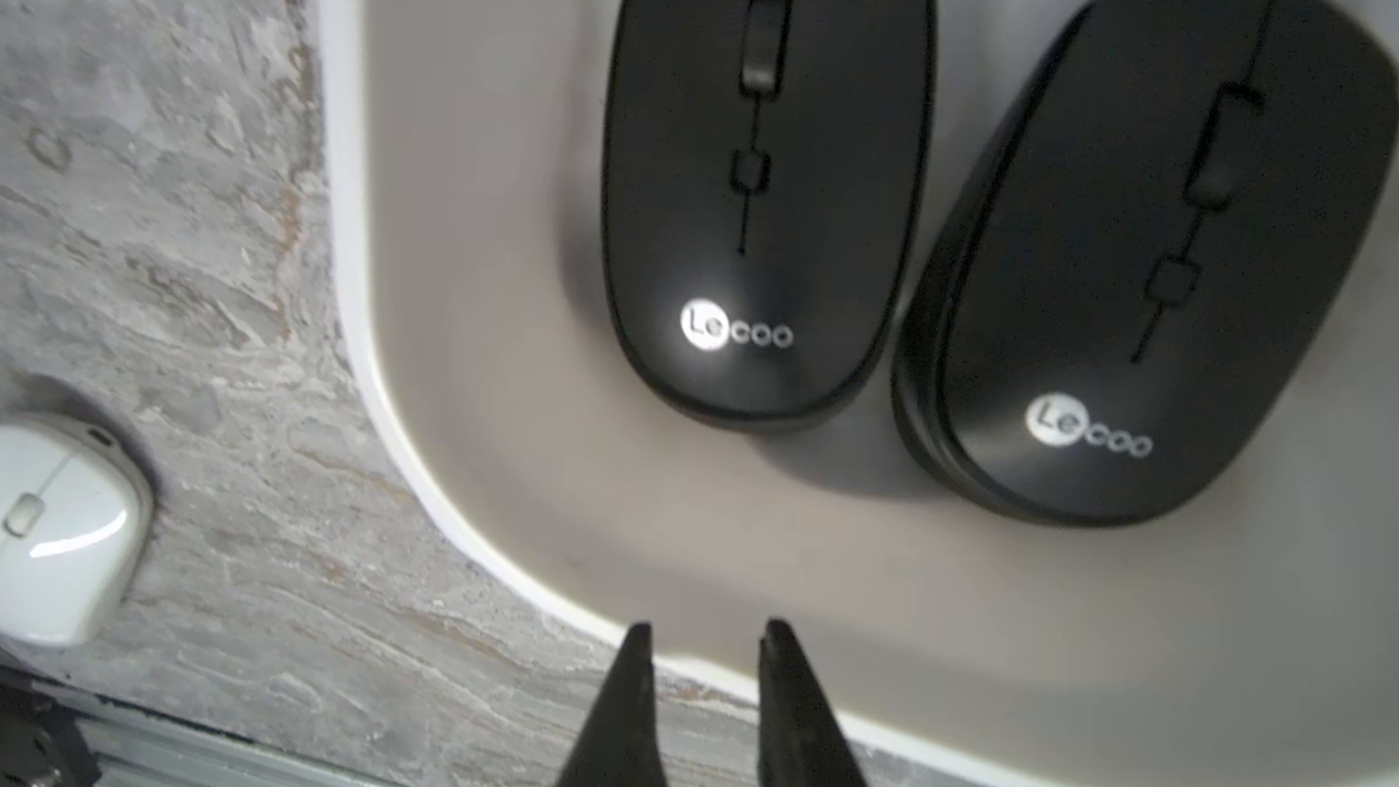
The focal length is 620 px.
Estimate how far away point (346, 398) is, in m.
0.18
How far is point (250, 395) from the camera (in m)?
0.19
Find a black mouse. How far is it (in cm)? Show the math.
Location: (1154, 230)
Endpoints: (984, 156), (1310, 342)
Size in pixels = √((1310 − 984)² + (342 − 156)²) = 375 px
Real size ≈ 5.8 cm
Depth = focal length × real size / size in pixels = 620 × 5.8 / 375 = 9.6 cm
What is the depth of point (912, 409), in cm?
12.2
